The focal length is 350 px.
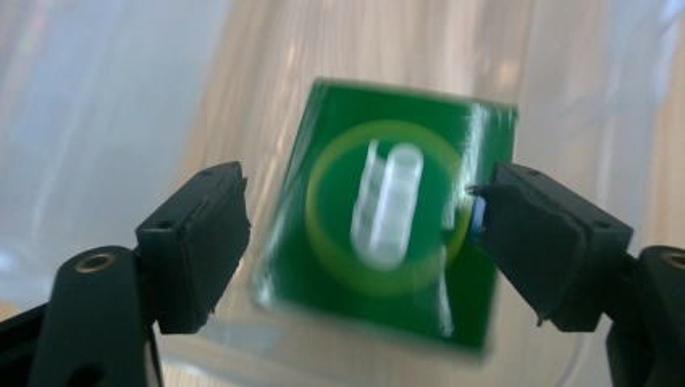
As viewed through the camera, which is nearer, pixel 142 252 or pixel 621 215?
pixel 142 252

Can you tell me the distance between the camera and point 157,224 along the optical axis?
2.81 inches

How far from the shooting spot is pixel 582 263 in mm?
72

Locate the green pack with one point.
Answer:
[388, 218]

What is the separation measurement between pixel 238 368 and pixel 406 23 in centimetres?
23.2

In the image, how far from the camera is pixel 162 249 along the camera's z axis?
71 mm

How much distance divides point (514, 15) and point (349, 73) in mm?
108

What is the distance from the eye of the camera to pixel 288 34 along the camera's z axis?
0.763 ft

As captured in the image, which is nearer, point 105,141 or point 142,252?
point 142,252

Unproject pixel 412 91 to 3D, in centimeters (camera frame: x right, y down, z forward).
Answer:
(4.3, -6.3, 21.4)

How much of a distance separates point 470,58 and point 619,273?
175 millimetres

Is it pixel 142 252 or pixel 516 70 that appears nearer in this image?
pixel 142 252

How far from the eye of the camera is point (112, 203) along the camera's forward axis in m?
0.226

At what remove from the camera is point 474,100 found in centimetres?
20.8

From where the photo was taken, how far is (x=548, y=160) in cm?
19.7

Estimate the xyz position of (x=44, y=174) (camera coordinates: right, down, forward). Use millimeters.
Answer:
(-203, -13, 237)

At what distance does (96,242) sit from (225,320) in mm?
101

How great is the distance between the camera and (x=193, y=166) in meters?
0.223
